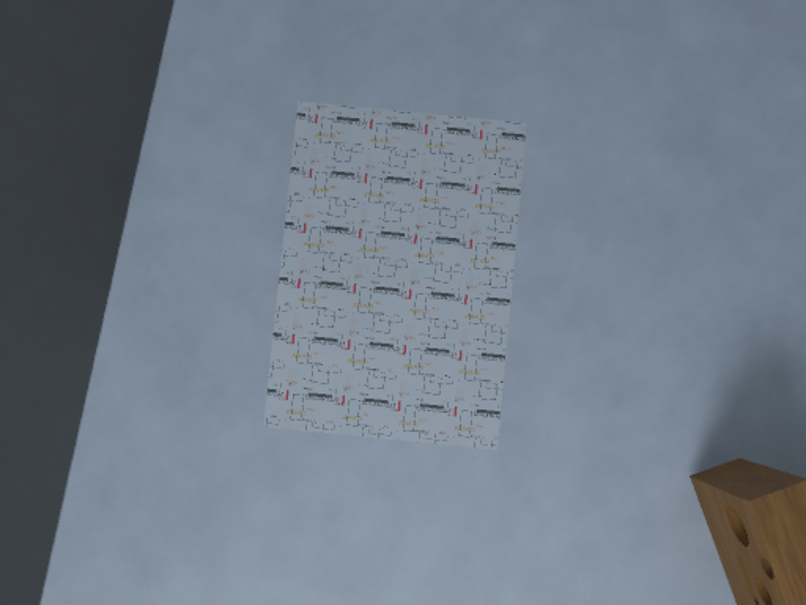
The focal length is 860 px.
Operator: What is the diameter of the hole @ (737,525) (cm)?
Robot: ~3 cm
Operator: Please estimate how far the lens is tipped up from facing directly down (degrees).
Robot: ~3°
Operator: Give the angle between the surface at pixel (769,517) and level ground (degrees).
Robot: ~0°
